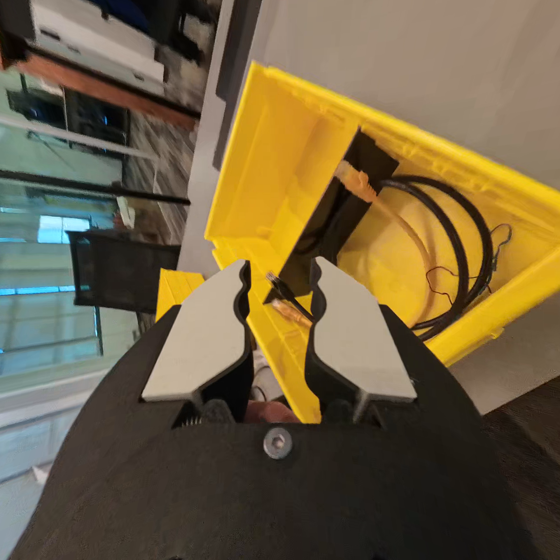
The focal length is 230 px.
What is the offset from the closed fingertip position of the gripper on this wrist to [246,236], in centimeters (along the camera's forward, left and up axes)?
(22.9, 5.4, 5.9)

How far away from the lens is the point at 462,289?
16.3cm

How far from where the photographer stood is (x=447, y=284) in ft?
0.651

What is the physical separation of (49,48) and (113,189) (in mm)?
2673

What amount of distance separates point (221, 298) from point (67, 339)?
6.070 m

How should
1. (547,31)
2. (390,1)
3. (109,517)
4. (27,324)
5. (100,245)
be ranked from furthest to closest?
1. (27,324)
2. (100,245)
3. (390,1)
4. (547,31)
5. (109,517)

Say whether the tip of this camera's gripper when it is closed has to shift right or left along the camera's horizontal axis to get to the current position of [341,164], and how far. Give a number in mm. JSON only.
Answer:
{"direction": "right", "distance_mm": 47}

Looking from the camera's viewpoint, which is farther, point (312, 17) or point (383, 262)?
point (312, 17)

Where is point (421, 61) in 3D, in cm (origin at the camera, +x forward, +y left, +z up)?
(21.0, -12.6, 19.5)

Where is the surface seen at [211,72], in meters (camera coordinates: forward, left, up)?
(0.540, 0.157, 0.478)

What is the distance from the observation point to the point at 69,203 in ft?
16.099

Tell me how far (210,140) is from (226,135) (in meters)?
0.087

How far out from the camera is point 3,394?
3.382 metres

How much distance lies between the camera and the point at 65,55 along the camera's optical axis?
2714 mm

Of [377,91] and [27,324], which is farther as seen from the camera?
[27,324]

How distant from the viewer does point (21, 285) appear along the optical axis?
15.586 feet

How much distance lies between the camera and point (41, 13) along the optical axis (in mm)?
2323

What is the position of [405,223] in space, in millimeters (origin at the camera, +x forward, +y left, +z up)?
(201, -107, 48)

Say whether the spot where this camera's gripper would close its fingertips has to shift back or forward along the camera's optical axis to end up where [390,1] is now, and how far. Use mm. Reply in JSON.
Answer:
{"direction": "forward", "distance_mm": 85}

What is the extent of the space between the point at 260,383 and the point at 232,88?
1.927 feet

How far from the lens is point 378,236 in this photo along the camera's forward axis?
0.799ft

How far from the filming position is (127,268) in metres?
1.088

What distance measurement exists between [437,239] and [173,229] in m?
3.442

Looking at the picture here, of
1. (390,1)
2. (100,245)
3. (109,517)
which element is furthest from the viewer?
(100,245)

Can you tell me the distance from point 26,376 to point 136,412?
5.607 metres

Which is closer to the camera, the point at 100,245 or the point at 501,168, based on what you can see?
the point at 501,168

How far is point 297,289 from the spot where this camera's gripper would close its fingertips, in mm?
157
